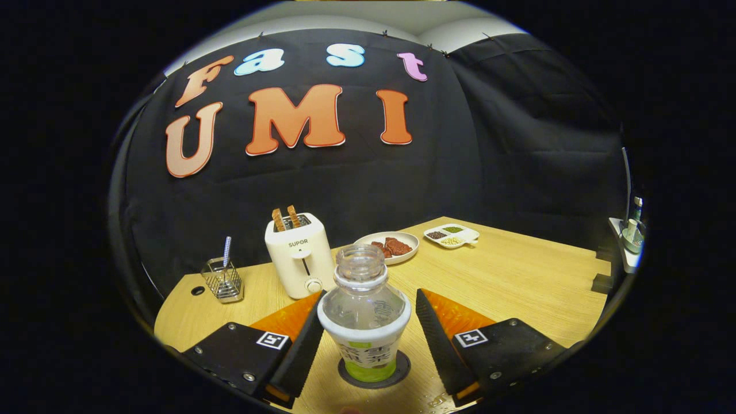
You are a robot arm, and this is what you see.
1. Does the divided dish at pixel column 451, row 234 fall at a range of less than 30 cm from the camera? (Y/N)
N.
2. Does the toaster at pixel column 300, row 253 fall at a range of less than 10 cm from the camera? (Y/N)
N.
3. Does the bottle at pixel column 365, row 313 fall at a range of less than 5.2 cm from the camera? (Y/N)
N.
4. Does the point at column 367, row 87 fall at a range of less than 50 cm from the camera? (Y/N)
N.
